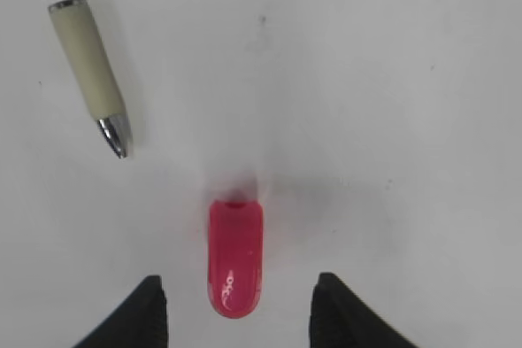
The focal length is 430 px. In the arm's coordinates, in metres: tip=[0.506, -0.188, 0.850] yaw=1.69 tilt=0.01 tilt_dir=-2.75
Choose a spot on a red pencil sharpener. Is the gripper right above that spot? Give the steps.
Red pencil sharpener: at (236, 256)
Going straight down, the gripper lands at: (234, 228)
Offset right in the image ≈ 0.001 m
Offset up in the image ≈ -0.007 m
Image right, in the arm's axes = (cos(yaw), sin(yaw)) = (cos(1.69), sin(1.69)) = (-0.119, 0.993)
Image up, in the arm's axes = (-sin(yaw), cos(yaw)) = (-0.993, -0.119)
Move = offset right × image right + offset up × image up = 0.001 × (-0.119, 0.993) + (-0.007) × (-0.993, -0.119) = (0.007, 0.002) m
Target = tip + move = (0.506, -0.188) + (0.007, 0.002) = (0.513, -0.186) m
Distance to move = √(0.007² + 0.002²) = 0.007 m
Lined up (within 0.02 m)? 0.007 < 0.02, so yes
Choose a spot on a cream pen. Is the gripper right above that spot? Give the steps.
Cream pen: at (90, 71)
Going straight down, the gripper lands at: (234, 228)
Offset right in the image ≈ -0.049 m
Offset up in the image ≈ 0.049 m
Image right, in the arm's axes = (cos(yaw), sin(yaw)) = (cos(1.69), sin(1.69)) = (-0.119, 0.993)
Image up, in the arm's axes = (-sin(yaw), cos(yaw)) = (-0.993, -0.119)
Move = offset right × image right + offset up × image up = -0.049 × (-0.119, 0.993) + 0.049 × (-0.993, -0.119) = (-0.043, -0.054) m
Target = tip + move = (0.506, -0.188) + (-0.043, -0.054) = (0.463, -0.242) m
Distance to move = √((-0.043)² + (-0.054)²) = 0.069 m
Lined up (within 0.02 m)? 0.069 ≥ 0.02, so no
